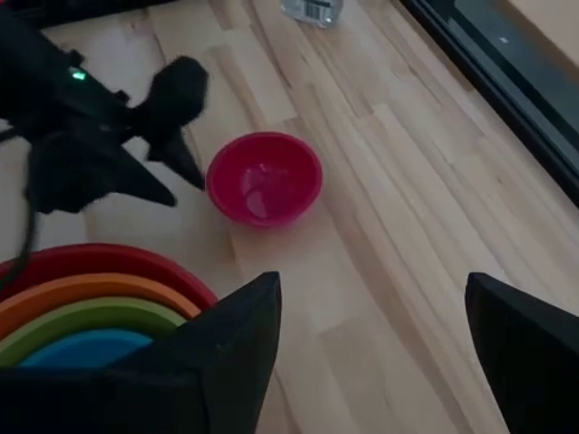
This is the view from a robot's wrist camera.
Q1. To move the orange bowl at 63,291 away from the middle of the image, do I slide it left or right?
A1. Left.

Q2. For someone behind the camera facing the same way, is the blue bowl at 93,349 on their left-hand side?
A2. Yes.

